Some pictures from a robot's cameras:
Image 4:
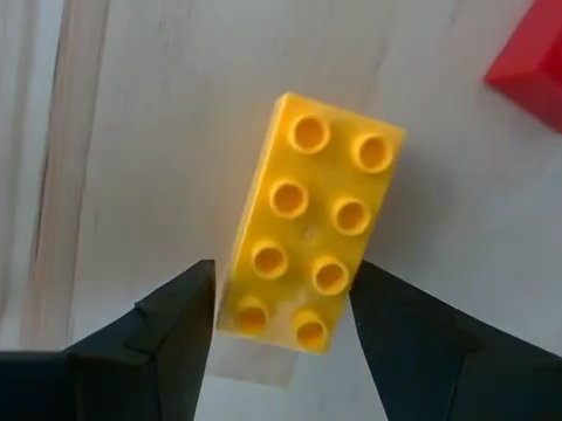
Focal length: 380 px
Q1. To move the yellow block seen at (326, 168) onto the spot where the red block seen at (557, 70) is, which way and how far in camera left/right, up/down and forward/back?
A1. right 56mm; up 23mm; forward 1mm

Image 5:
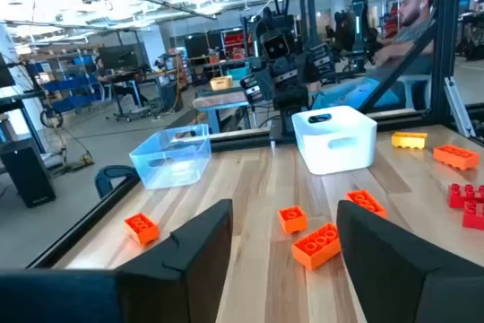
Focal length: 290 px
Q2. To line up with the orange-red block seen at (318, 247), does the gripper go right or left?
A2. right

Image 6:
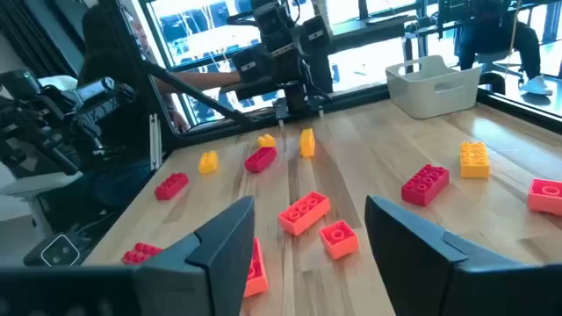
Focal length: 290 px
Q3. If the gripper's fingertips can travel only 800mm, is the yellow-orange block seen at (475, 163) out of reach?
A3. no

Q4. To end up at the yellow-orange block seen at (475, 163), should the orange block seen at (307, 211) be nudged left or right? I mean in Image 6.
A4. right

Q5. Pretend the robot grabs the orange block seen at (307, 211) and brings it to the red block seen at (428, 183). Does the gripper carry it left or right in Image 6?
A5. right

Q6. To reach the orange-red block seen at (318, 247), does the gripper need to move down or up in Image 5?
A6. down

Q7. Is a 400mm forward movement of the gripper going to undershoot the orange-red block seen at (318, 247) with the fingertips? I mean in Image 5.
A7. no

